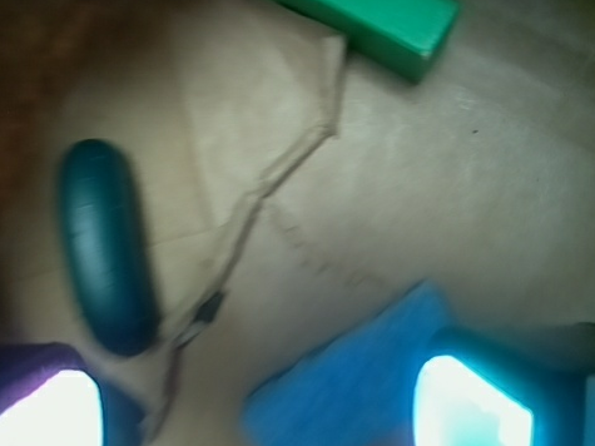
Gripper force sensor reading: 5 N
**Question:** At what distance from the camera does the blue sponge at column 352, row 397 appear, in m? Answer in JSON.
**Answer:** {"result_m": 0.12}

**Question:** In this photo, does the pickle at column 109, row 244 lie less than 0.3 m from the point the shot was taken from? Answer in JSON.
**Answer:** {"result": true}

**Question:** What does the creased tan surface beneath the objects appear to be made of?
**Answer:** It appears to be made of brown paper or cardboard.

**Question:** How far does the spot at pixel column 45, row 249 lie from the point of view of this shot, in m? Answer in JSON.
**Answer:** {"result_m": 0.15}

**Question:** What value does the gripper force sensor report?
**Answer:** 5 N

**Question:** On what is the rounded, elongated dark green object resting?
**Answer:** On the creased tan surface.

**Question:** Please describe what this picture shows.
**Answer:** The picture shows a blurry close view of a creased tan surface holding a rounded dark green object, a bright green block-like object and a flat blue item, with glaring bright spots at the lower edge.

